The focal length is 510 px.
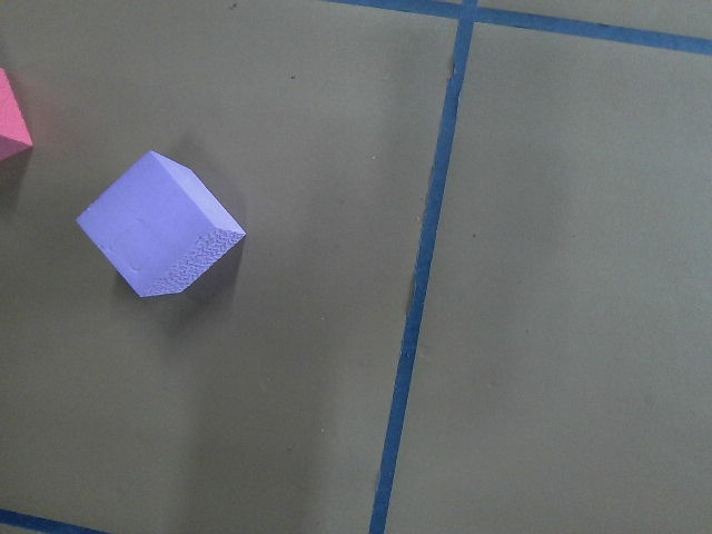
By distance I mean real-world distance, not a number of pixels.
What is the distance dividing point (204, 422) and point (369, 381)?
117 millimetres

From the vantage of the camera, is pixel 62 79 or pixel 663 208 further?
pixel 62 79

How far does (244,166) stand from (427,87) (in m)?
0.135

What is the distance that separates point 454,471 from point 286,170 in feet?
0.757

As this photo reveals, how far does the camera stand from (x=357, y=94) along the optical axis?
347 mm

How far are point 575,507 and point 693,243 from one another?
0.621 ft

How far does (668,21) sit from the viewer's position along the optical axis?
0.335 metres

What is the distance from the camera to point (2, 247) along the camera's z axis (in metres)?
0.363

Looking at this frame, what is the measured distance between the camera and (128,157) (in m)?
0.358

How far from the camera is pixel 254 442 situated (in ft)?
1.149

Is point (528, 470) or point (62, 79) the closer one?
point (528, 470)

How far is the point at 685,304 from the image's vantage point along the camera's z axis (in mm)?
334

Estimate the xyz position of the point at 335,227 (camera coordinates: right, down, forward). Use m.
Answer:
(-0.015, -0.026, 0.348)

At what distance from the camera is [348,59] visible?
348 mm

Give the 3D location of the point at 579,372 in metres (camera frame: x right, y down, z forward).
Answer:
(0.145, 0.070, 0.338)

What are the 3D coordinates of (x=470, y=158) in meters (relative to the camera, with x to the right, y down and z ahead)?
(0.075, -0.071, 0.343)

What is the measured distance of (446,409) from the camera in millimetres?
343

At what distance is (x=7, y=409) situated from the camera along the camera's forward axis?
36.1 cm

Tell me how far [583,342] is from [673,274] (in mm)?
73

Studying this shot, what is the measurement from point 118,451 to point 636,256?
0.374 metres
